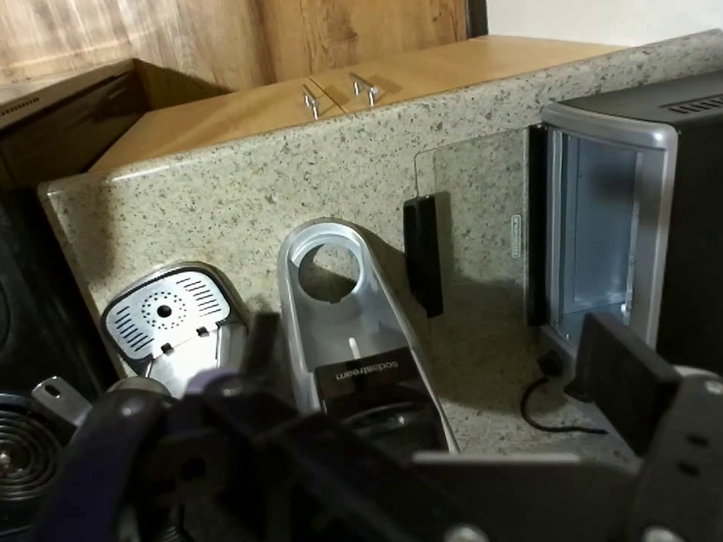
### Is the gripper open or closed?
The gripper is open, with its fingers spread apart.

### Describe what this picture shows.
A view from above of a kitchen counter with a SodaStream machine, another appliance with a silver drip tray, and a small appliance with its glass door open, with dark gripper parts in the foreground.

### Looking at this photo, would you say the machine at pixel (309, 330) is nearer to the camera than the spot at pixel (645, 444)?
No

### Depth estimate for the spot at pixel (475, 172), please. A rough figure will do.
Approximately 73 centimetres.

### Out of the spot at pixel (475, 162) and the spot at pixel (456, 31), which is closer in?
The spot at pixel (475, 162) is closest.

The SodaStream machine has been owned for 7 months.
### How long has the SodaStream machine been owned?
7 months

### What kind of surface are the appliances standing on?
They are on a speckled, stone-look kitchen countertop.

